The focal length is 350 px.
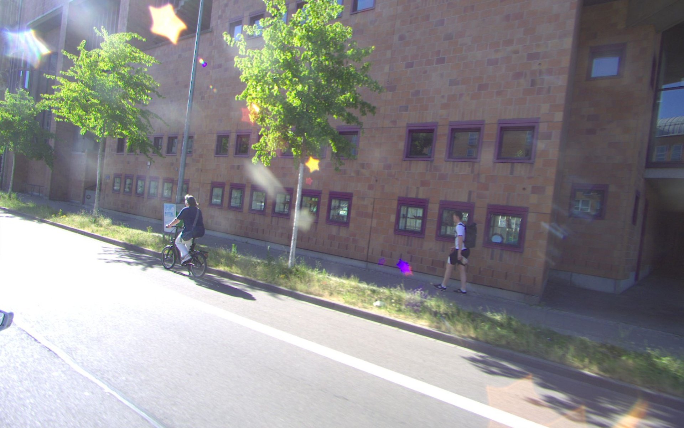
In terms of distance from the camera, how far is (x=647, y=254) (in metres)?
13.5

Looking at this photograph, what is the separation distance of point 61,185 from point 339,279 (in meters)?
25.3

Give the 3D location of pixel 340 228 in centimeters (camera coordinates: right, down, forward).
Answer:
(-10, 16, 1092)

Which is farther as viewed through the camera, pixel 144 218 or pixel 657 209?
pixel 144 218

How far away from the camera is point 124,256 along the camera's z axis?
899 cm

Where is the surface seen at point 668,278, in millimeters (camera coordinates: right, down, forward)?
(13145, 2127, 14228)

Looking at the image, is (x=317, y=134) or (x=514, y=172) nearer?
(x=317, y=134)

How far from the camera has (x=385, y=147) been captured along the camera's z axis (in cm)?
1020

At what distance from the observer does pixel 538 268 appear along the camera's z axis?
796 centimetres

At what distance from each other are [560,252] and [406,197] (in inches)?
208

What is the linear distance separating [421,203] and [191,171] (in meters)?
10.5

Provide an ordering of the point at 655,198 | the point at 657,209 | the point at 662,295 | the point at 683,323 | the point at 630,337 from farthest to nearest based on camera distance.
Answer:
the point at 657,209 → the point at 655,198 → the point at 662,295 → the point at 683,323 → the point at 630,337

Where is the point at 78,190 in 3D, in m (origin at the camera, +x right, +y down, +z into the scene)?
(-17.88, -2.14, 23.69)

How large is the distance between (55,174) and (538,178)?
28858 millimetres

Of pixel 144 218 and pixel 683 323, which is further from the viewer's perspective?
pixel 144 218

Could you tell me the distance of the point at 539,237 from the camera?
7.95 metres

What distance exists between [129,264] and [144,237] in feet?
14.3

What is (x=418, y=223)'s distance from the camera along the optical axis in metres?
9.66

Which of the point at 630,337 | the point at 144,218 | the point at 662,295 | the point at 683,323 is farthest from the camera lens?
the point at 144,218

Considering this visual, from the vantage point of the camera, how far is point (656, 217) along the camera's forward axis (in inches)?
561

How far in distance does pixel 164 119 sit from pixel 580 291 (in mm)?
17754

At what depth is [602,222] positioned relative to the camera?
33.7 ft

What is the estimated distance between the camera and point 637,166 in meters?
9.92
